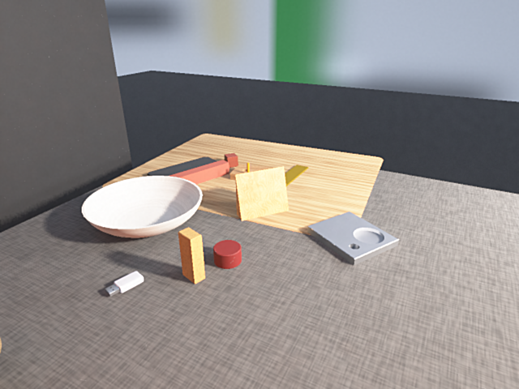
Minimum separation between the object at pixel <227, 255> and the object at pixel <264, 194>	8.5 cm
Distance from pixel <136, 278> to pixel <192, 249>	8.0 cm
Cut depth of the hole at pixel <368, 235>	0.5 cm
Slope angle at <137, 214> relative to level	0 deg
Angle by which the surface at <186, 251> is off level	90 deg
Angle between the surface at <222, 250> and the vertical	89 deg
